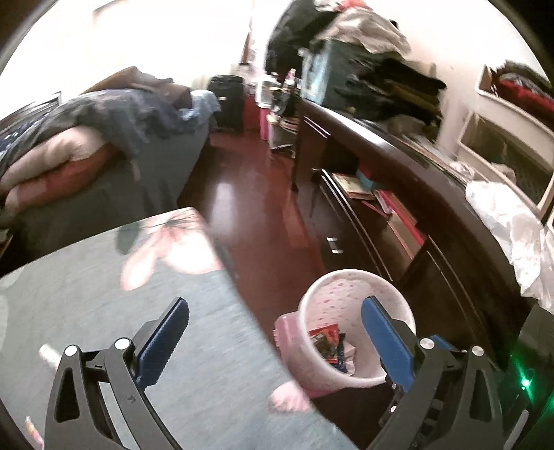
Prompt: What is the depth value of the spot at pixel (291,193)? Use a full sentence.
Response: The range from the camera to the spot at pixel (291,193) is 143.7 centimeters.

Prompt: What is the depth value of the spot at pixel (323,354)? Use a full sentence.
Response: The range from the camera to the spot at pixel (323,354) is 44.0 centimeters.

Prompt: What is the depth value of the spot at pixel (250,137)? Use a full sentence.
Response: The range from the camera to the spot at pixel (250,137) is 230.6 centimeters.

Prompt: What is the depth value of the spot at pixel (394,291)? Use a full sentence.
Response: The range from the camera to the spot at pixel (394,291) is 35.0 centimeters.

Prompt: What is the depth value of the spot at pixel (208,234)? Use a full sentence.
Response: The range from the camera to the spot at pixel (208,234) is 31.4 centimeters.

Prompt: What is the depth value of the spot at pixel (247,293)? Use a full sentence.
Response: The range from the camera to the spot at pixel (247,293) is 86.3 centimeters.

